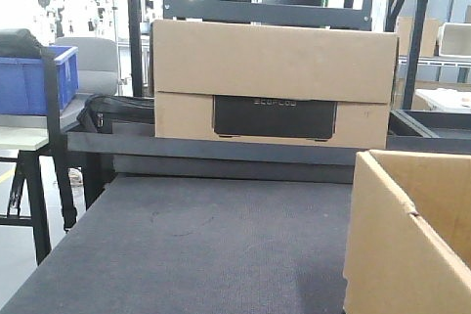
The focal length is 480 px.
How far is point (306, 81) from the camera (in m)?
0.96
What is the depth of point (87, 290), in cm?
61.2
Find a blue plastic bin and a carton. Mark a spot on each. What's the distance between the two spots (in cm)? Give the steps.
Blue plastic bin: at (11, 88), depth: about 140.7 cm
Carton: at (233, 82), depth: about 95.2 cm
Offset in the image plane: about 66.7 cm
Depth offset = 140.7 - 95.2 = 45.5 cm
Straight-line distance = sqrt(offset in the image plane^2 + depth offset^2) = sqrt(66.7^2 + 45.5^2) = 80.7 cm
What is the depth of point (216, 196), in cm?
93.5
